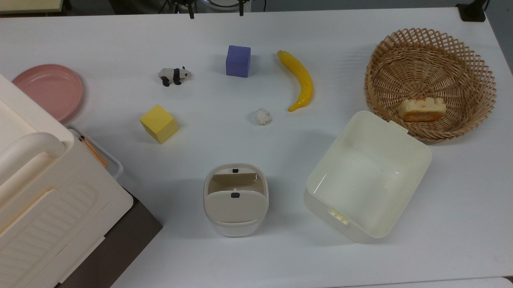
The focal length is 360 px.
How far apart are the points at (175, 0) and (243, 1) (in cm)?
11.9
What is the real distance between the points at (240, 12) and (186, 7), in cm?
9.9
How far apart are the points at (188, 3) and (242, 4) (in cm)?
9.8
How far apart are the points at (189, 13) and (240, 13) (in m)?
0.095
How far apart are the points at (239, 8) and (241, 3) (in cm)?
1.2
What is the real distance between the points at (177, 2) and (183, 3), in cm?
1.1
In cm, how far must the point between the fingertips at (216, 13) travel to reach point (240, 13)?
4.7
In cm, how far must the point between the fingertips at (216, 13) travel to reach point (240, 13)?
4.8
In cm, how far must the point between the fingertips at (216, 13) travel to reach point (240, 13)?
4.8
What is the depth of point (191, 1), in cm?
62.6
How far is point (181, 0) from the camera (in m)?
0.629
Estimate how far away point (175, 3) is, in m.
0.624
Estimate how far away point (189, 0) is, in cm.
62.4
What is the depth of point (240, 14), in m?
0.673
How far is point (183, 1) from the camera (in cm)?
62.8
